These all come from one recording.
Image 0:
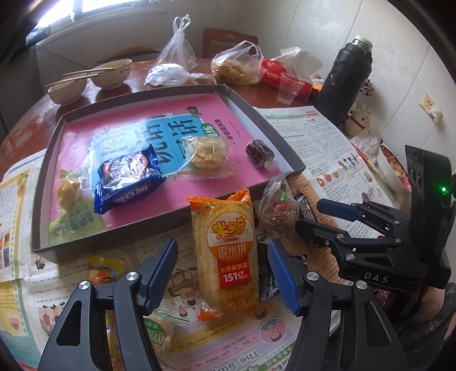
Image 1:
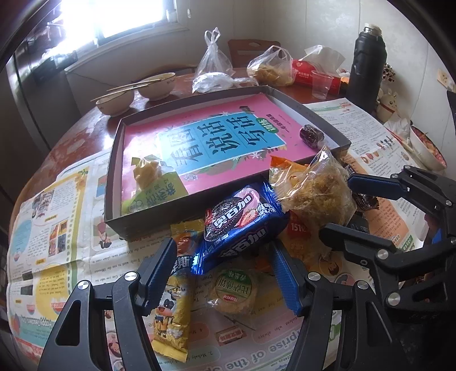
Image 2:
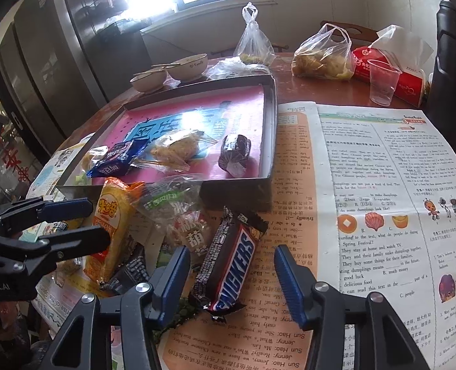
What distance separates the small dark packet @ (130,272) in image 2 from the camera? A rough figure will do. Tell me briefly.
It's roughly 113 millimetres from the lens.
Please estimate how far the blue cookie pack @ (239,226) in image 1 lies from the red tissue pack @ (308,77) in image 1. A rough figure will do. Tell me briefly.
approx 556 millimetres
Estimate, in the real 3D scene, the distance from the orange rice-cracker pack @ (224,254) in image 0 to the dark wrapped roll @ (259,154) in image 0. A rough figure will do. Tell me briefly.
approx 127 millimetres
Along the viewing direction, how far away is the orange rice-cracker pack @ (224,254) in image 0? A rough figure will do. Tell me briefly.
Estimated at 120 millimetres.
